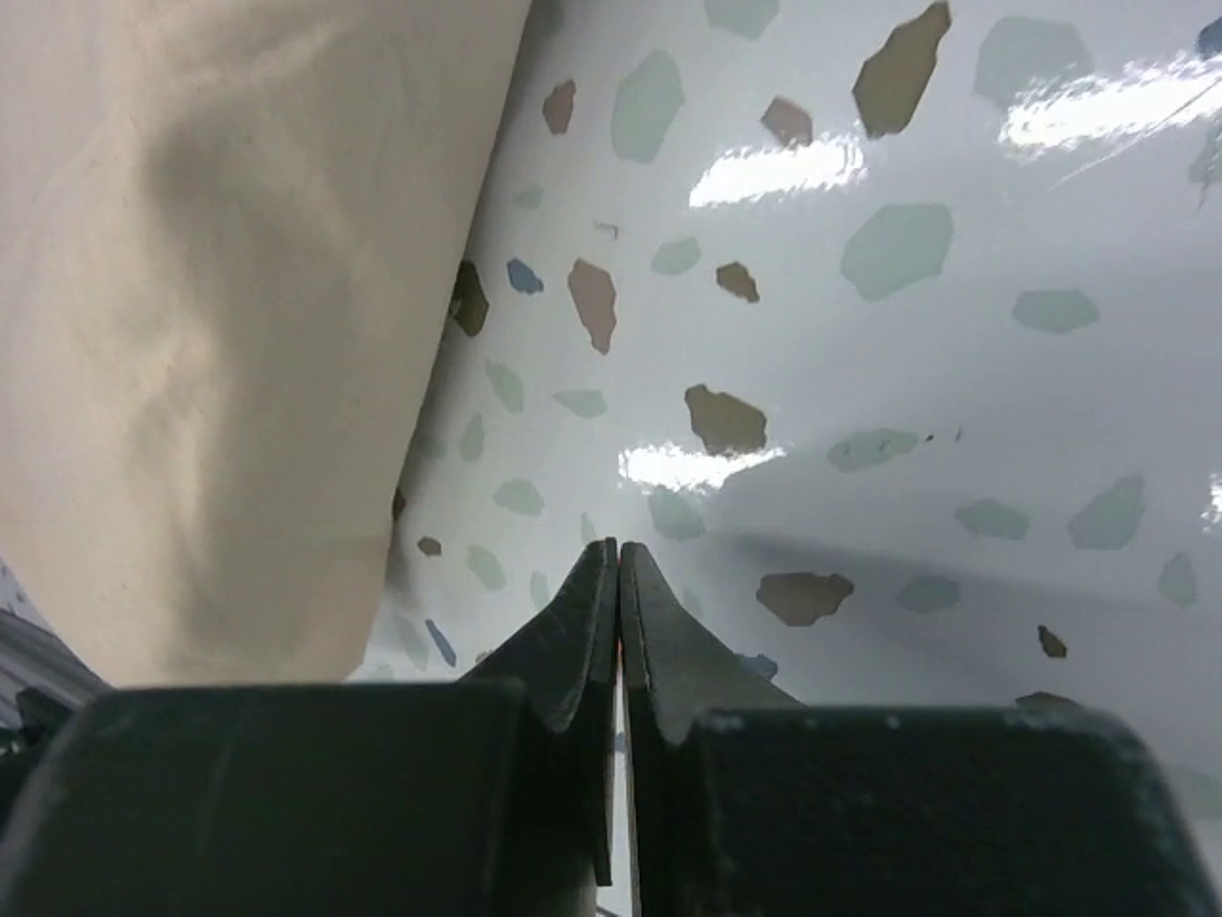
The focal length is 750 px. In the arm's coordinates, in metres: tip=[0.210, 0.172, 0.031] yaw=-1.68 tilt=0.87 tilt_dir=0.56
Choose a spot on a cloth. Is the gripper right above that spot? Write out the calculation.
Cloth: at (239, 191)
Going straight down, the gripper lands at: (680, 532)
Error right in the picture ≈ -0.057 m
Error up in the picture ≈ 0.070 m
Picture right, in the arm's axes = (cos(yaw), sin(yaw)) = (cos(-1.68), sin(-1.68)) = (-0.109, -0.994)
Picture up, in the arm's axes = (-sin(yaw), cos(yaw)) = (0.994, -0.109)
Move = error right × picture right + error up × picture up = -0.057 × (-0.109, -0.994) + 0.070 × (0.994, -0.109) = (0.076, 0.049) m
New position = tip + move = (0.210, 0.172) + (0.076, 0.049) = (0.286, 0.221) m
Distance to move = √(0.076² + 0.049²) = 0.090 m
Lined up (within 0.02 m)? 0.090 ≥ 0.02, so no
